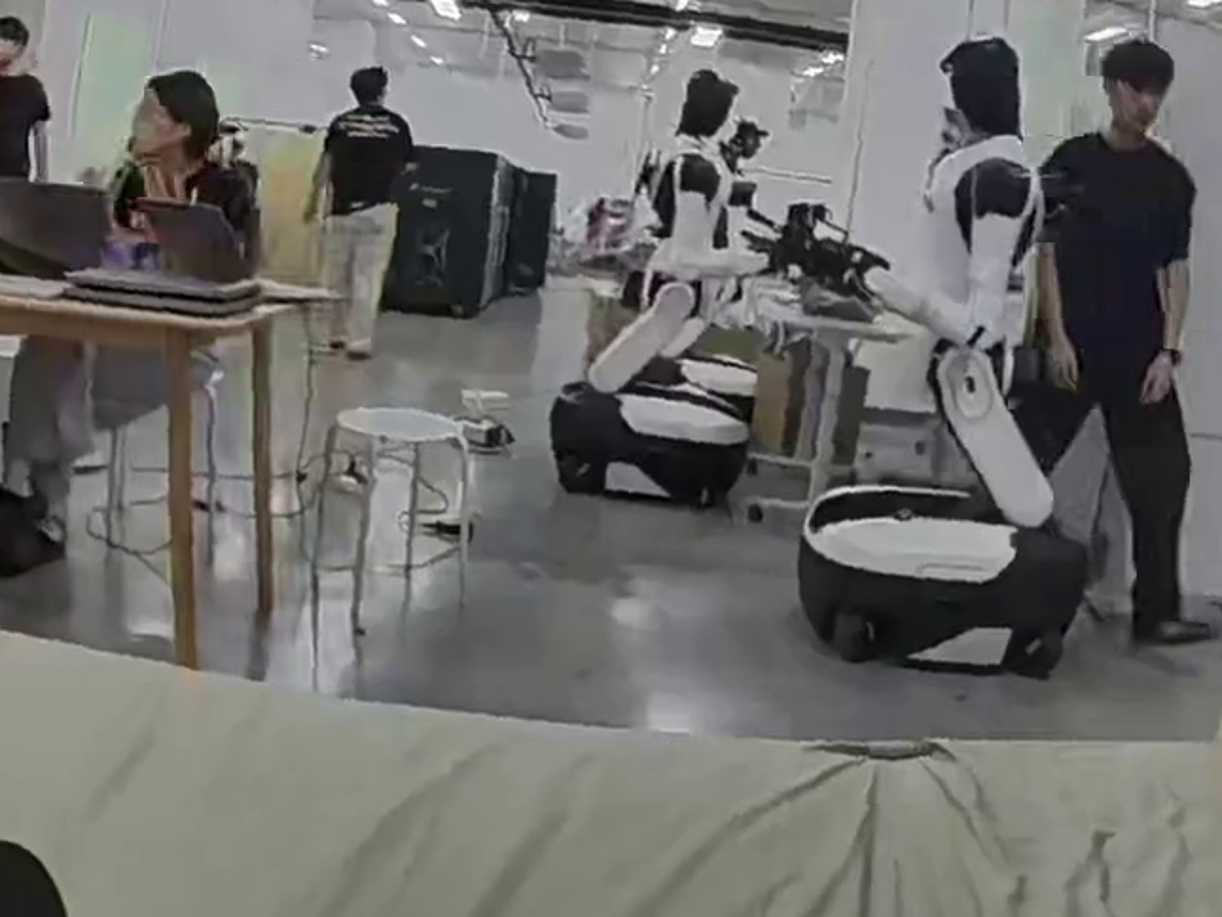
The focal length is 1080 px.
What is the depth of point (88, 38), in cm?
633.5
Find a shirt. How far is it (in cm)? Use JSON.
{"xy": [1113, 201], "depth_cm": 279.1}
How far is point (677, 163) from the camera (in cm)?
372.0
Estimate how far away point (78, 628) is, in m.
1.999
